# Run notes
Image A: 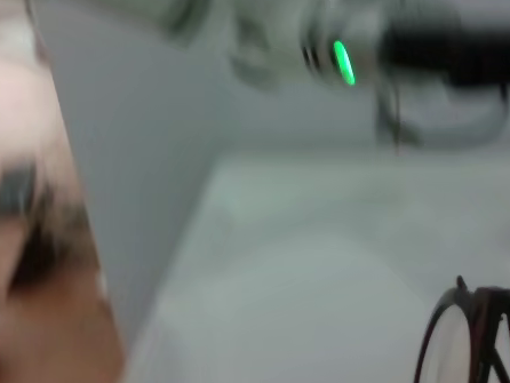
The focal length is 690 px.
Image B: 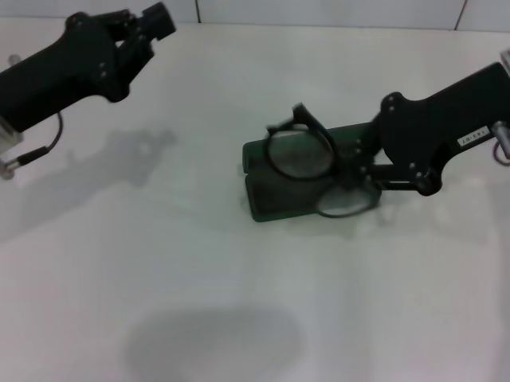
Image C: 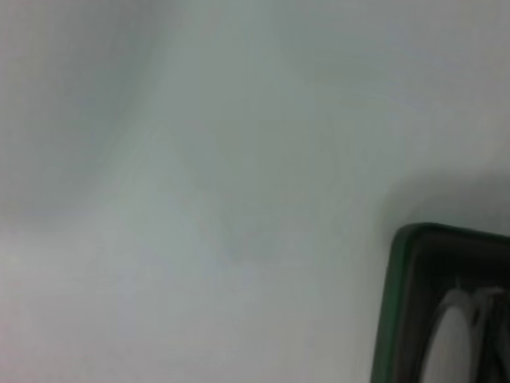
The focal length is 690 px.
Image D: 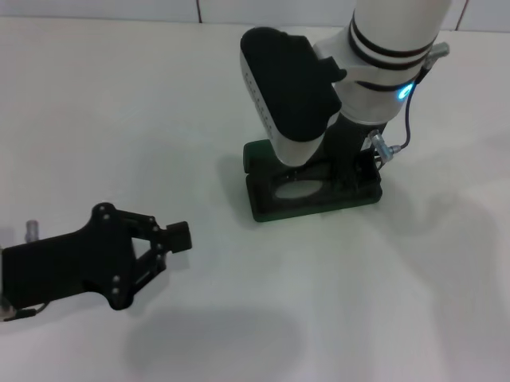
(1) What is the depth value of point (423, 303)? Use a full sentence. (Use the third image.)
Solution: Relative to the camera, point (423, 303) sits at a depth of 0.254 metres.
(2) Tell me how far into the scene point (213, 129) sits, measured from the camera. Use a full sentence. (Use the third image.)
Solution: The range from the camera to point (213, 129) is 0.255 metres.
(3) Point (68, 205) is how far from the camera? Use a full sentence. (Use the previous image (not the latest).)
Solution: Seen from the camera, point (68, 205) lies at a depth of 0.246 metres.
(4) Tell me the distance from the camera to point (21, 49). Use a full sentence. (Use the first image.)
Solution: The distance from the camera to point (21, 49) is 2.428 metres.
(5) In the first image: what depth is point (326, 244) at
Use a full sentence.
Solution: From the look of it, point (326, 244) is 0.594 metres from the camera.
